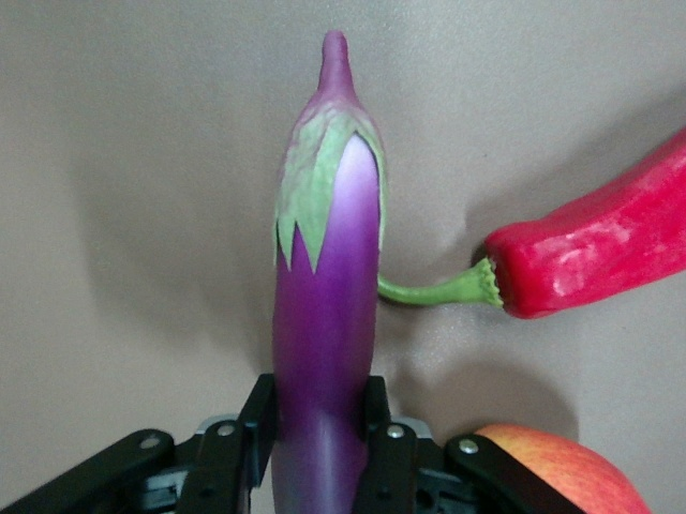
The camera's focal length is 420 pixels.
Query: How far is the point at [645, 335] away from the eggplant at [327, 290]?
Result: 13.6 centimetres
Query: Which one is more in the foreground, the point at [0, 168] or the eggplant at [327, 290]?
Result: the eggplant at [327, 290]
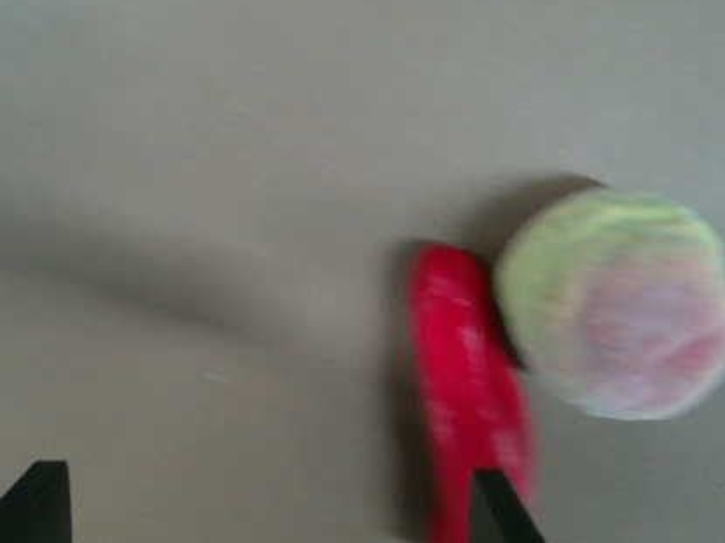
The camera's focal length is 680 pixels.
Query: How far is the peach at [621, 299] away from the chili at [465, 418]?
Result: 7.4 centimetres
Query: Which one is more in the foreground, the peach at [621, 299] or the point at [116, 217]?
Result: the peach at [621, 299]
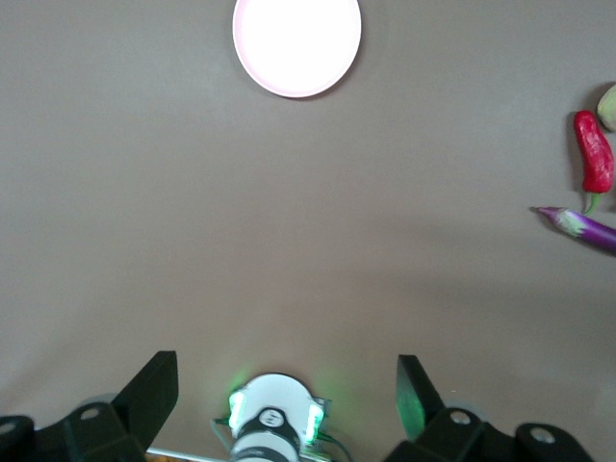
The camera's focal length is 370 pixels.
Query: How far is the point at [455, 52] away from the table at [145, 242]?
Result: 62.8 centimetres
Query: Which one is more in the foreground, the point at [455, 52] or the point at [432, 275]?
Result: the point at [455, 52]
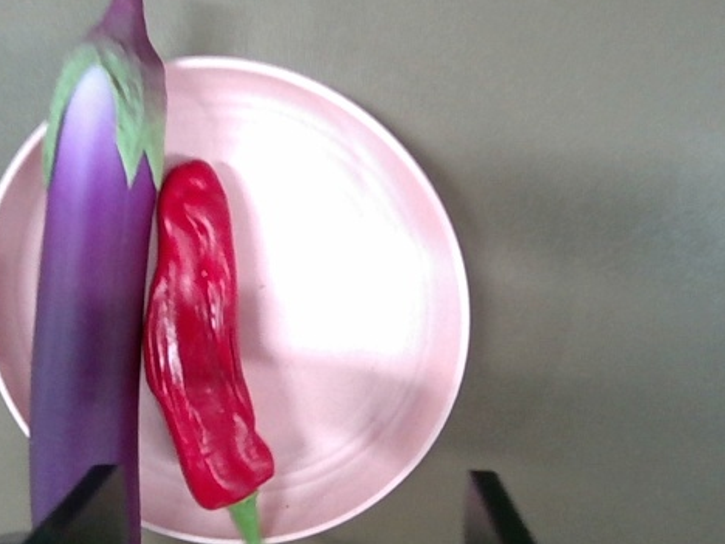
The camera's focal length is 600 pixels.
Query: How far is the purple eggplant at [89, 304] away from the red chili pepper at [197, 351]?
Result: 4.3 centimetres
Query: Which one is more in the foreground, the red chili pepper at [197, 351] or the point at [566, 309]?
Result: the red chili pepper at [197, 351]
